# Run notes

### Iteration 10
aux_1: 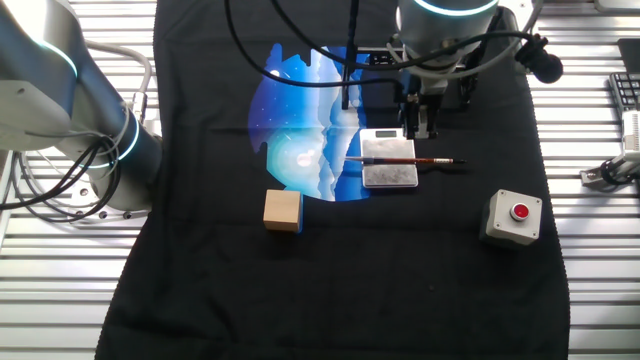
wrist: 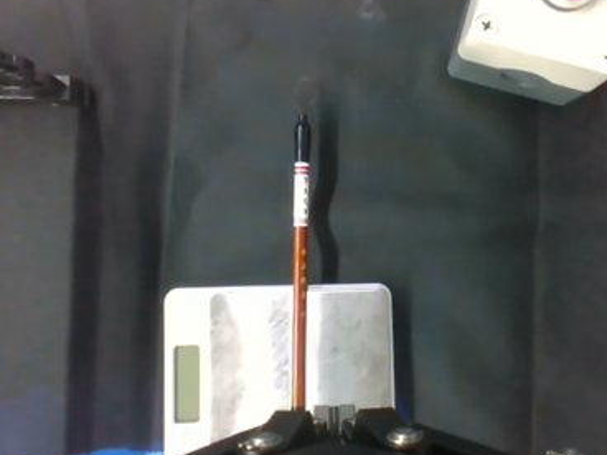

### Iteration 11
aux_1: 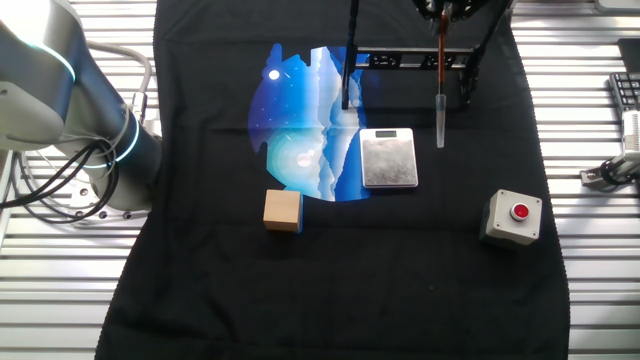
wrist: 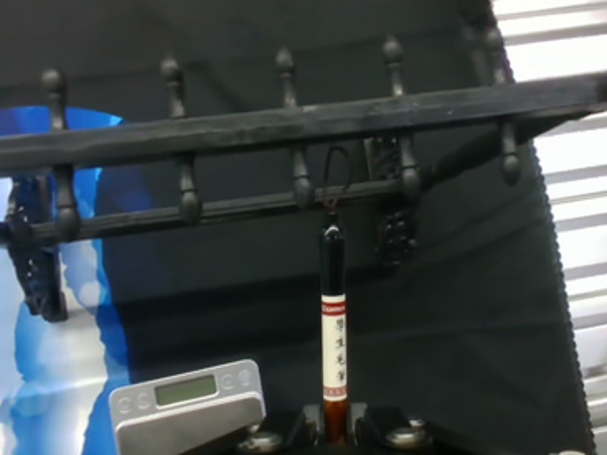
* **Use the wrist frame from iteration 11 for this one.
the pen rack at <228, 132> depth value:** 0.228 meters
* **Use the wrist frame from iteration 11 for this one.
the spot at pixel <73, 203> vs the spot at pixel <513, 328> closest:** the spot at pixel <73, 203>
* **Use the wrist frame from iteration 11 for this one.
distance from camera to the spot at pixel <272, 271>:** 0.570 meters
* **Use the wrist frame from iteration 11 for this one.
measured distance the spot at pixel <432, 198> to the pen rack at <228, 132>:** 0.382 meters
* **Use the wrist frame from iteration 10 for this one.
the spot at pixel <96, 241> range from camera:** 0.436 meters
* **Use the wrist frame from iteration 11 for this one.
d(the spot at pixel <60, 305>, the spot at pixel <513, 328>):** 0.342 meters
